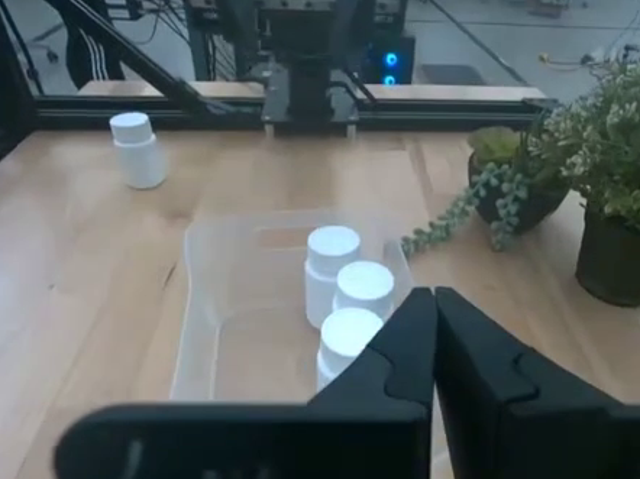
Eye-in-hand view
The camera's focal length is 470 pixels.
### With the gripper fingers opening to 30 millimetres, is the bottle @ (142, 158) too wide to fit between them? (Y/N)
Y

### The location of the cap @ (132, 132): how do I move the bottle @ (142, 158) there, using the camera's left/right, up/down and forward/back? Report lengths in millimetres. Count left and up and forward as positive.
[+2, +23, -15]

